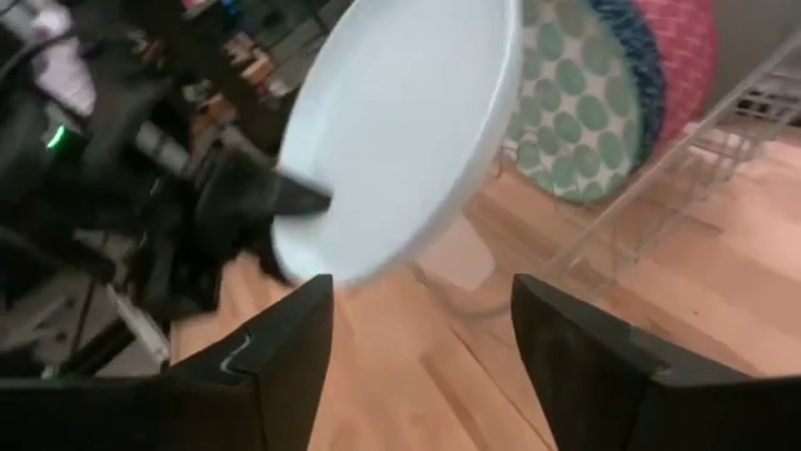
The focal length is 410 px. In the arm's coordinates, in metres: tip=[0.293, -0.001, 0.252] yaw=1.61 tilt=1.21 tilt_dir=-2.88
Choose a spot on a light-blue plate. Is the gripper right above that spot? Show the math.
Light-blue plate: pixel (401, 138)
Spot straight below the gripper: below the image
Error right in the image ≈ -0.027 m
Error up in the image ≈ 0.130 m
Image right, in the arm's axes = (cos(yaw), sin(yaw)) = (cos(1.61), sin(1.61)) = (-0.039, 0.999)
Image up, in the arm's axes = (-sin(yaw), cos(yaw)) = (-0.999, -0.039)
Move = error right × image right + error up × image up = -0.027 × (-0.039, 0.999) + 0.130 × (-0.999, -0.039) = (-0.129, -0.032) m
New position = tip + move = (0.293, -0.001) + (-0.129, -0.032) = (0.164, -0.033) m
Length of the move = √((-0.129)² + (-0.032)²) = 0.133 m
Lined up (within 0.02 m)? 0.133 ≥ 0.02, so no
